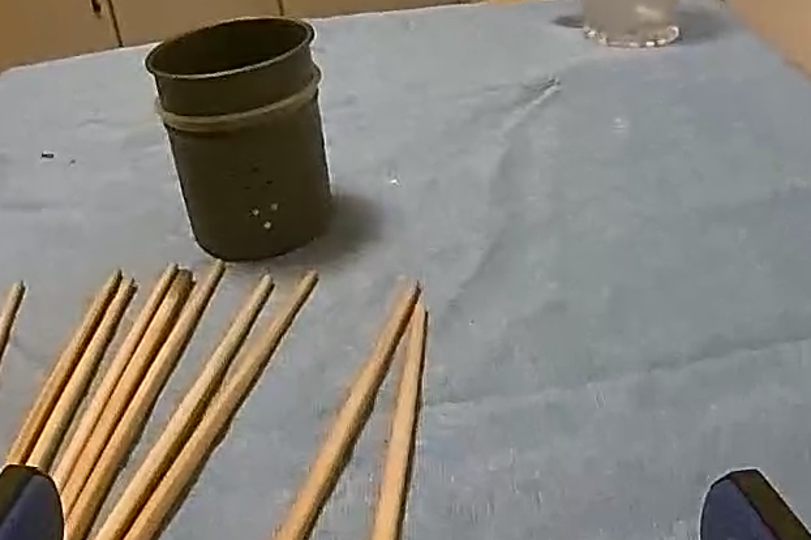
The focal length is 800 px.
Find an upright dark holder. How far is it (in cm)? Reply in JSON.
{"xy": [248, 151], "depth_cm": 36.4}
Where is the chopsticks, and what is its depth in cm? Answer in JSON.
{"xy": [155, 458], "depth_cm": 27.8}
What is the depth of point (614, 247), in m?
0.366
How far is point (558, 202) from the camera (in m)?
0.405
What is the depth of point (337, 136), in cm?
50.6
